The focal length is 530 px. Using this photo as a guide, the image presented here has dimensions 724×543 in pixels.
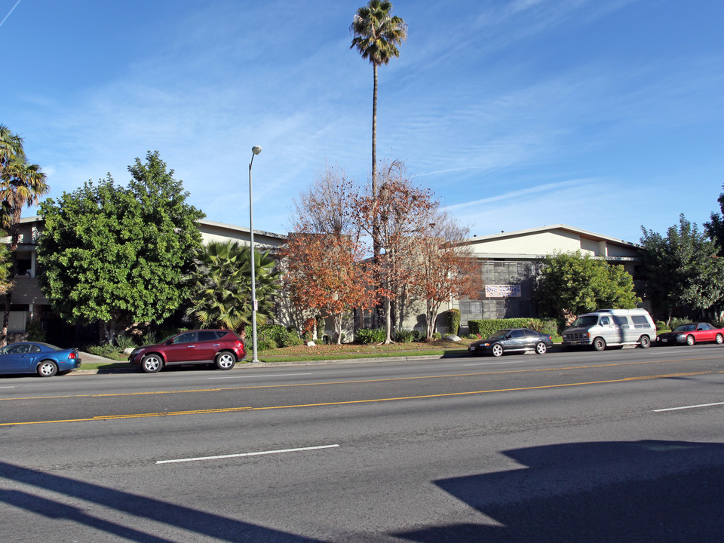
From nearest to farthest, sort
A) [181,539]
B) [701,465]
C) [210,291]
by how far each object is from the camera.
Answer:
[181,539] → [701,465] → [210,291]

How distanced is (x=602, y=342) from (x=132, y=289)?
885 inches

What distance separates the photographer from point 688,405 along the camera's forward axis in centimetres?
1006

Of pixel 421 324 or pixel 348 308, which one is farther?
pixel 421 324

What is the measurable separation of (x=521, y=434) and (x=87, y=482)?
227 inches

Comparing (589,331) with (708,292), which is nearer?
(589,331)

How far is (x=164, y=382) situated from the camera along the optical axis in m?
15.0

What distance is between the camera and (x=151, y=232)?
24.4 metres

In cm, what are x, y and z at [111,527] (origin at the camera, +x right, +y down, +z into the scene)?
(-215, 220, 456)

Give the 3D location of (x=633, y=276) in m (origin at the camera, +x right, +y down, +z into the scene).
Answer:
(20.05, 0.36, 39.76)

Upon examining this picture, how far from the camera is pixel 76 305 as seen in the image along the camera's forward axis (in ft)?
79.3

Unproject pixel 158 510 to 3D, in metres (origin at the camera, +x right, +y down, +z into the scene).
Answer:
(-1.89, 2.22, 4.92)

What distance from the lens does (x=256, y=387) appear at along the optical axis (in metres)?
13.5

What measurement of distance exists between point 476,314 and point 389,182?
1105cm

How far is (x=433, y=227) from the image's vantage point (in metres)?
29.8

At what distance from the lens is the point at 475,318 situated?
34.5m

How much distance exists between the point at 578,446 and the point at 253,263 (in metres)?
17.4

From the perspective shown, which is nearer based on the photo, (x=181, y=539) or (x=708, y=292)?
(x=181, y=539)

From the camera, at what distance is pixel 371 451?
697cm

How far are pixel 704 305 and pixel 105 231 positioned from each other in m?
36.7

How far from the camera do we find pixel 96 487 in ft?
18.5

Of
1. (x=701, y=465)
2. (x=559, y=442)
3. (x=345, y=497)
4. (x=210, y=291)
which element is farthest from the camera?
(x=210, y=291)

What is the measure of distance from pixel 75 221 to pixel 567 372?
69.8 feet
